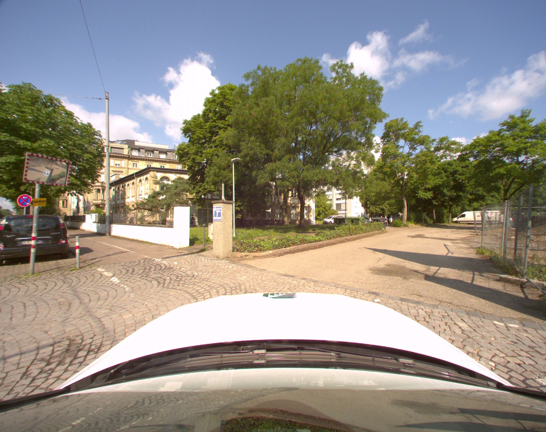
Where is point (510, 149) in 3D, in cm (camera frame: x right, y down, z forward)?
(2242, -617, 1961)

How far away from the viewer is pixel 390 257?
24.4 ft

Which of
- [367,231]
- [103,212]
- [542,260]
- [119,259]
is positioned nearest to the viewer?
[542,260]

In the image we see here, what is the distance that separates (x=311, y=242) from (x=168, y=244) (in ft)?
22.4

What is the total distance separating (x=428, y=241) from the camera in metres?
13.0

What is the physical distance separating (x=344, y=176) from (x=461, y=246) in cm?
753

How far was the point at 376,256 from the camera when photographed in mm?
7395

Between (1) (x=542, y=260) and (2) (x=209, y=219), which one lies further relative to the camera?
(2) (x=209, y=219)

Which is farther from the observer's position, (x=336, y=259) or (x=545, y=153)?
(x=545, y=153)

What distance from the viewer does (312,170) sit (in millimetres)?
13851

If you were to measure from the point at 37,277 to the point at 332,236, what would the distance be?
11.7 metres

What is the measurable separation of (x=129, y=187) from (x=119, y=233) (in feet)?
74.4

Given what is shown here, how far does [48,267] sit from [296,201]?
1242 inches

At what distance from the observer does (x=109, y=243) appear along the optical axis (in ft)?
34.2

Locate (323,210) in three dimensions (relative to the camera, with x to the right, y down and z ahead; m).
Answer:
(11.94, -1.02, 52.39)

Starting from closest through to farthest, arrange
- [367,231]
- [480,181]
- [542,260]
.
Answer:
[542,260] < [367,231] < [480,181]

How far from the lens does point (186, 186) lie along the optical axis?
21.8 meters

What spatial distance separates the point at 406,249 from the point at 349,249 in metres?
2.82

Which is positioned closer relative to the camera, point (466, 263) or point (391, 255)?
point (466, 263)

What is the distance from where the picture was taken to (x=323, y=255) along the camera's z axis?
748 cm

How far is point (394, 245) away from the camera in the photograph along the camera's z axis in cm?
1061

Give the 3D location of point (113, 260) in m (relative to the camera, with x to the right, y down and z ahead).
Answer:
(-5.31, 1.46, 6.62)

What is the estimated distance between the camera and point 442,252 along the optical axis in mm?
8705
